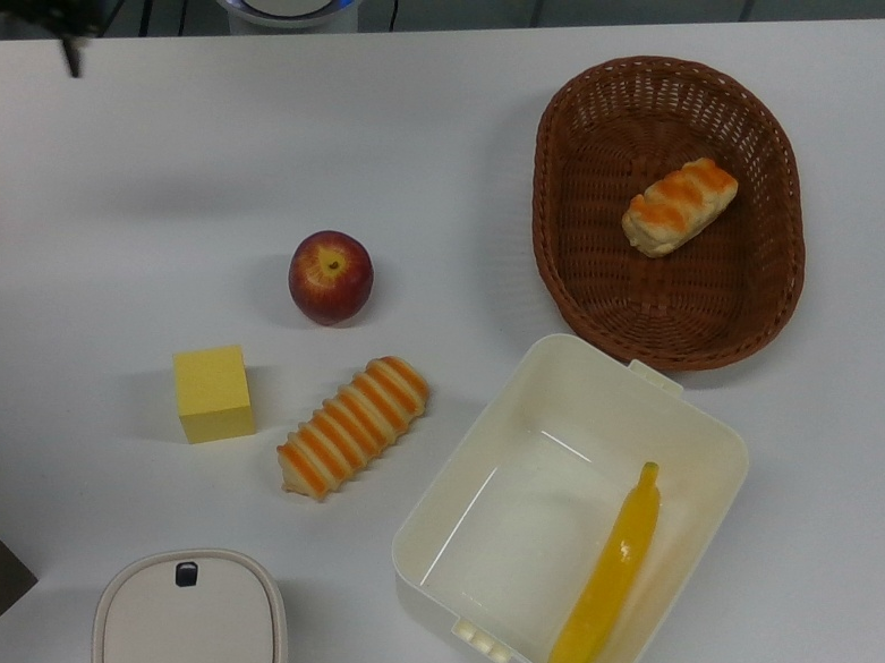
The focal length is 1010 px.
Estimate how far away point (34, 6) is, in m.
0.634
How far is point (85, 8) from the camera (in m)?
0.640
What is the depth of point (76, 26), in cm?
66.0
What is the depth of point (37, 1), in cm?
64.5
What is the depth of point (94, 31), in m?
0.656
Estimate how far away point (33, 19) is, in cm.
63.9
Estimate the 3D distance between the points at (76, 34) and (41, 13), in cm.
2.8
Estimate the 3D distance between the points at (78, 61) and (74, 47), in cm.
1.5
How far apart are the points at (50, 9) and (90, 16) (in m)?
0.026
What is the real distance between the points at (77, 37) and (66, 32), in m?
0.013
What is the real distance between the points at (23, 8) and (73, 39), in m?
0.040
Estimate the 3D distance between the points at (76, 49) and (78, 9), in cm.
4.4
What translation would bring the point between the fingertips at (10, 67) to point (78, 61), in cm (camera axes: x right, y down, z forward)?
5.0, 0.0, -1.1
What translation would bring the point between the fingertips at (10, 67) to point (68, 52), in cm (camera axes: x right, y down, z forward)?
4.7, -0.2, -2.5
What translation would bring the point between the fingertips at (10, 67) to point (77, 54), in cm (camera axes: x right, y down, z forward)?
5.1, -0.3, -1.7
